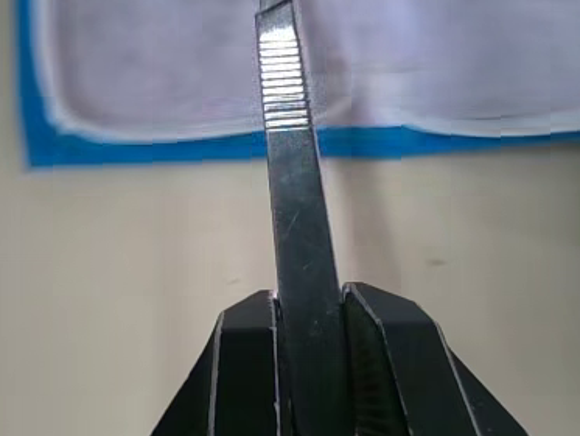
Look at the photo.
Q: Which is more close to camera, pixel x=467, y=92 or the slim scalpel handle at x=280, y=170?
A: The slim scalpel handle at x=280, y=170.
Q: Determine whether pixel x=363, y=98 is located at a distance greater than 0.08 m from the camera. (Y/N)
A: Y.
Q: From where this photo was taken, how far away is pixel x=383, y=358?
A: 0.073 m.
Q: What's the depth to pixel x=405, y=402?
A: 0.066 m.
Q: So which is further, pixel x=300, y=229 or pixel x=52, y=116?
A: Pixel x=52, y=116.
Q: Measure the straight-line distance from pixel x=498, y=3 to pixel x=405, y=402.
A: 0.155 m.
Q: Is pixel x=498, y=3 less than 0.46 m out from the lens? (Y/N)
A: Y.
